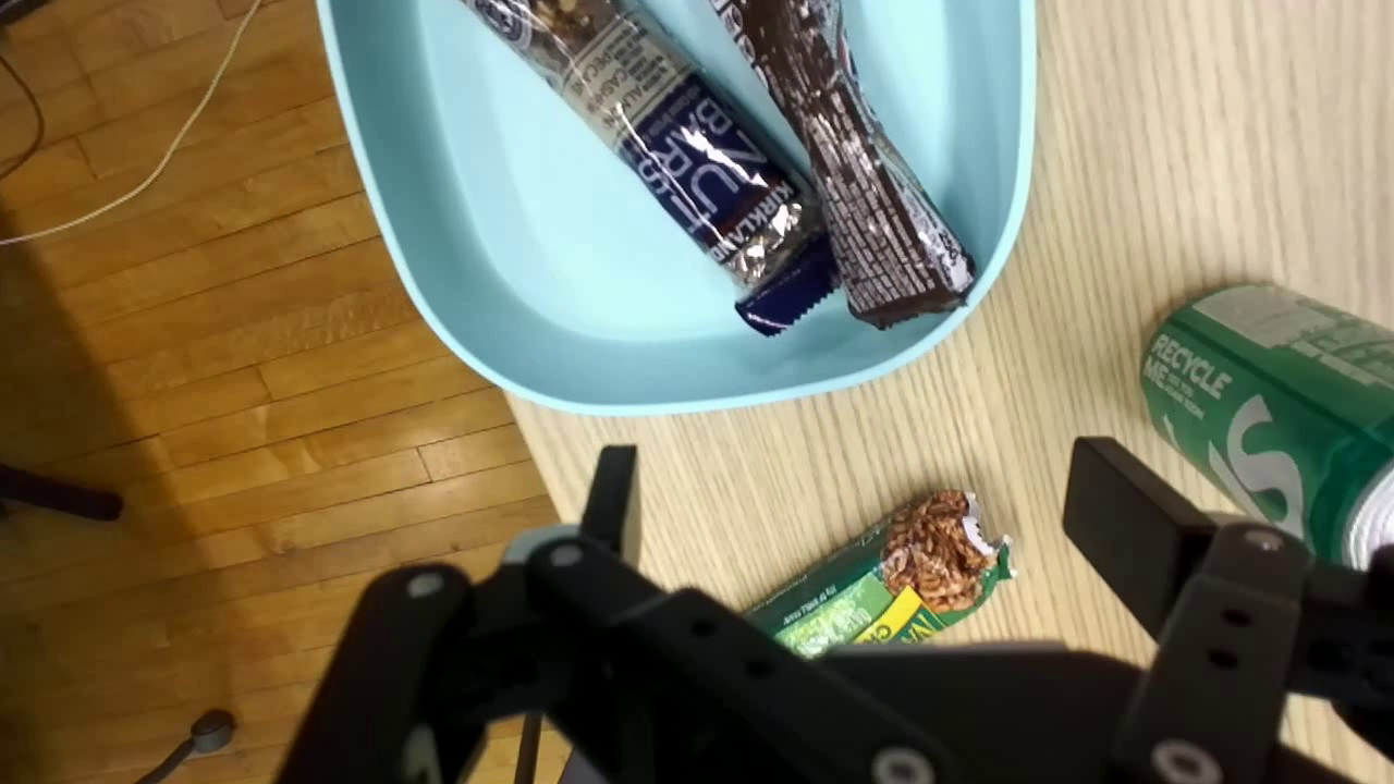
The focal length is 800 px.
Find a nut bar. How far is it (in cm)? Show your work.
Pixel: (588, 41)
Endpoints: (627, 163), (711, 89)
Apparent size = √((711 - 627)² + (163 - 89)²) = 112 px
Physical size ≈ 3.2 cm
Depth = focal length · physical size / apparent size = 800 · 3.2 / 112 = 22.9 cm
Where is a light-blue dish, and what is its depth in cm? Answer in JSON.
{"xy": [563, 284], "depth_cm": 27.5}
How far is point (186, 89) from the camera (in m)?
1.083
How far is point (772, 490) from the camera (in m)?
0.289
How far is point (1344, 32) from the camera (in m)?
0.221
